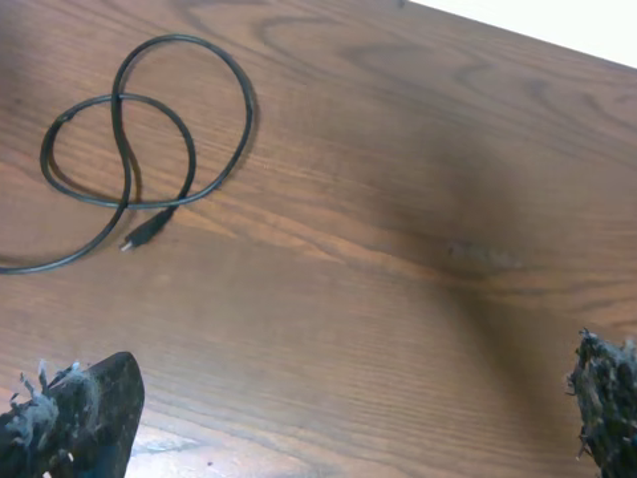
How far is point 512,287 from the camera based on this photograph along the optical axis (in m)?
0.44

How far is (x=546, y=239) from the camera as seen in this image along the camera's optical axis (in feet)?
1.49

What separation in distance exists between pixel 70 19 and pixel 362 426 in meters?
0.52

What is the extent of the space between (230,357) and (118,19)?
0.39 meters

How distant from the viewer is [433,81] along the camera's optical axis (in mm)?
501

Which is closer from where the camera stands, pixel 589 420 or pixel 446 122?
pixel 589 420

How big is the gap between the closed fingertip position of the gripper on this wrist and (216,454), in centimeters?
32.4

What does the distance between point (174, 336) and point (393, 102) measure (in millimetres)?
337

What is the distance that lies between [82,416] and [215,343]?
0.33m

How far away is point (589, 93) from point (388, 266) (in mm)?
358

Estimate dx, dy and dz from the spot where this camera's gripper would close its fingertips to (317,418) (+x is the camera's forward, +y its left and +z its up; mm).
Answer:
(289, 6, -125)

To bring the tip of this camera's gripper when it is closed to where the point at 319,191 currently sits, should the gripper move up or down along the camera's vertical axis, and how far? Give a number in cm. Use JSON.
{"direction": "up", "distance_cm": 8.3}

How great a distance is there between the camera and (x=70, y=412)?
75mm

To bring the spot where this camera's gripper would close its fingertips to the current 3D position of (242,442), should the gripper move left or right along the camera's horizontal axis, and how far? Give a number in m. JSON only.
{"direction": "left", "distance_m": 0.070}

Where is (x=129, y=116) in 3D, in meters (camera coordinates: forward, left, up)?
(0.452, 0.193, 0.126)

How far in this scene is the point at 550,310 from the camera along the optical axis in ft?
1.42

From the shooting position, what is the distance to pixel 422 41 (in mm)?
517

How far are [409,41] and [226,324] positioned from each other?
39.0 cm

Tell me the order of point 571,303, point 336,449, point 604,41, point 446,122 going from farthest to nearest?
point 604,41, point 446,122, point 571,303, point 336,449

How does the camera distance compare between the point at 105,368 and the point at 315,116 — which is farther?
the point at 315,116

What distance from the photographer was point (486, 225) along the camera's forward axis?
453 millimetres

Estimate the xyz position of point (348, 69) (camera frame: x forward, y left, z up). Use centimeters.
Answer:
(49.5, -3.6, 19.6)

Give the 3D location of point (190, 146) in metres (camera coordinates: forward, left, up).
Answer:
(0.446, 0.129, 0.094)

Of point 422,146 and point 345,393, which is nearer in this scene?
point 345,393

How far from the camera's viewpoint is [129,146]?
17.40 inches

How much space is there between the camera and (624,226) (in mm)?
469

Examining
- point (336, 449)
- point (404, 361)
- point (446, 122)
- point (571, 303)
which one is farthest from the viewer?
point (446, 122)
